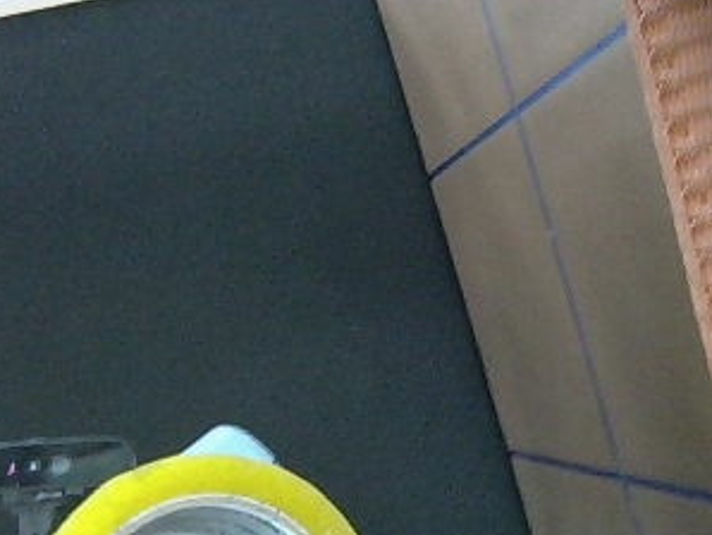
[request] In this photo, does the surface at (244, 294) lie less than 0.9 m from the point the shot was taken from?
[reply] No
[request] How far does the surface at (25, 120) lie from the point of view of this shot?
[reply] About 1.50 m
[request] What's the depth of the surface at (37, 268) in this frame?
[reply] About 1.49 m
